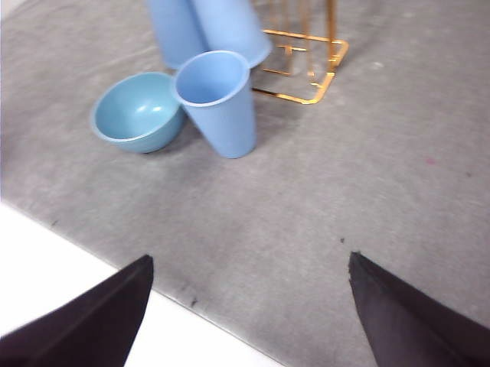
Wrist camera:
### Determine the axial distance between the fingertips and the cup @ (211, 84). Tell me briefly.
Approx. 0.31 m.

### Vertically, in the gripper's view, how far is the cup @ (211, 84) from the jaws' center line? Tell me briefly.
About 0.03 m up.

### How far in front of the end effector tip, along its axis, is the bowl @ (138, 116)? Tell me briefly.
Close to 0.39 m.

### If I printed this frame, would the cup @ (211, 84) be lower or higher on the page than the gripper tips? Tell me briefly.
In the frame, the cup @ (211, 84) appears higher than the gripper tips.

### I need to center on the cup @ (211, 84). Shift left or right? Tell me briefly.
It's left for the cup @ (211, 84).

